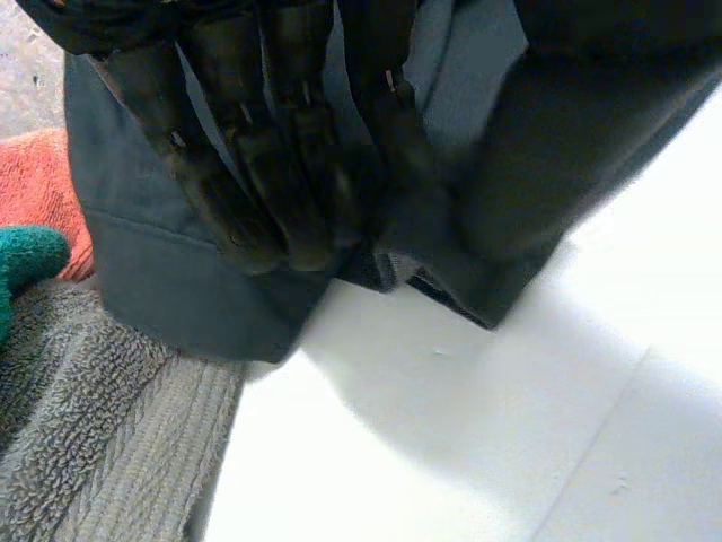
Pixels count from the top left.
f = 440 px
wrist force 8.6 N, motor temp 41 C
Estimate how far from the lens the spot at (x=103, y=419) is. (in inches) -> That's 5.8 in.
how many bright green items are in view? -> There is one, at the left edge.
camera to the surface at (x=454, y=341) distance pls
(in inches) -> It's 5.0 in away.
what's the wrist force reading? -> The wrist force reads 8.6 N.
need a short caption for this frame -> Black robot fingers over dark cloth
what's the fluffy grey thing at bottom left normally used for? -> It looks like a towel, which is normally used for drying things.
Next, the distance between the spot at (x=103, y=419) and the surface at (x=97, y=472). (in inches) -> About 0.7 in.
